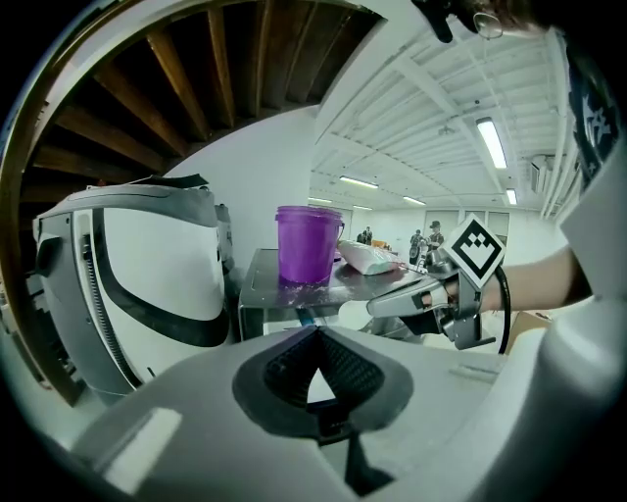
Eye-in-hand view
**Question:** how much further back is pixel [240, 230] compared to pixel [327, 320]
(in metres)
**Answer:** The depth gap between pixel [327, 320] and the farther pixel [240, 230] is 1.22 m.

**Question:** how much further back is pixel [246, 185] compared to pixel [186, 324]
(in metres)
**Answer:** The depth gap between pixel [186, 324] and the farther pixel [246, 185] is 1.09 m.

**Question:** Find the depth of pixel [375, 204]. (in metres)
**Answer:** Pixel [375, 204] appears at a camera distance of 4.76 m.

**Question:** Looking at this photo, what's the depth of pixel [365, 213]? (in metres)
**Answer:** The camera is separated from pixel [365, 213] by 5.40 m.

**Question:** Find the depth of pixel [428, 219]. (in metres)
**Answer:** The distance from the camera to pixel [428, 219] is 4.59 m.

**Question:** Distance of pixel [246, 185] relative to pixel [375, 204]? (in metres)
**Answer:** Pixel [375, 204] and pixel [246, 185] are 4.48 m apart.

